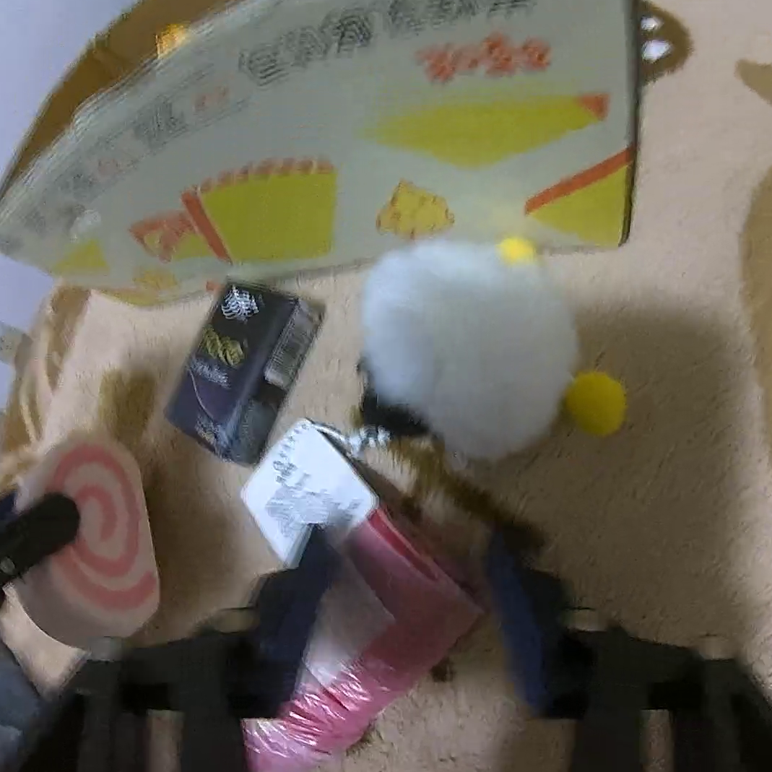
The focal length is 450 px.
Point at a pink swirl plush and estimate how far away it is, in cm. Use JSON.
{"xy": [94, 590], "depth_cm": 12.6}
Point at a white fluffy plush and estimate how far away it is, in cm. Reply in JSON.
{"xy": [468, 339], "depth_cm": 9.5}
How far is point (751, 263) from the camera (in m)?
0.104
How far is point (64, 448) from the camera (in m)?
0.130
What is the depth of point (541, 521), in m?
0.120
